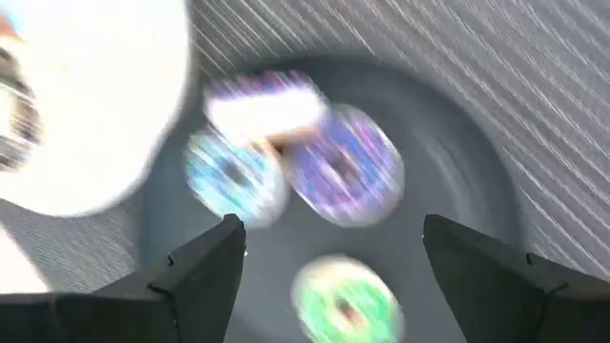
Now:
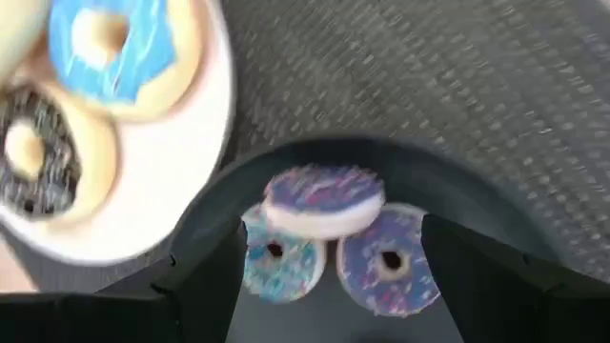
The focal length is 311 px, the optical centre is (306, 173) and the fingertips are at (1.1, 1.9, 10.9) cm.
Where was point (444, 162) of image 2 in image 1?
[378, 65]
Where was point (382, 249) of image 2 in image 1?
[335, 158]
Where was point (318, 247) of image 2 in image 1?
[267, 154]
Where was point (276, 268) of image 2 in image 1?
[238, 189]
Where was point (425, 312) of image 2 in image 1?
[387, 222]
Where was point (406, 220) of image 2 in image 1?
[352, 124]
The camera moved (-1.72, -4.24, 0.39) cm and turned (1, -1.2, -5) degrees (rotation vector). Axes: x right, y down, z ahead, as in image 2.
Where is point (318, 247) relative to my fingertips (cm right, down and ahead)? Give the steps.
Match in image 1: (267, 154)
Lens distortion: small
Without the rotation = (267, 154) rotated by (-1, 1.2, 5) degrees = (275, 156)
Shift in y = 156 − 247 = -91 px
Pixels from centre = 156 − 173 = -17 px
Depth = (focal length × move down − pixels from centre × move ahead) / shift = (311 × (-4.24) − (-17) × 0.39) / (-91) = (-1318.64 − (-6.63)) / (-91) = -1312.01 / (-91) = 14.4 cm
Right of the camera = (x − centre x) × depth / focal length = (318 − 306) × 14.4 / 311 = 0.6 cm
Down from the camera = (y − centre y) × depth / focal length = (247 − 173) × 14.4 / 311 = 3.4 cm
Offset = (right, down, depth) − fingertips = (0.6, 3.4, 14.4) − (1.1, 1.9, 10.9) = (-0.5, 1.5, 3.5) cm
Would closing now pinch that exact spot? no
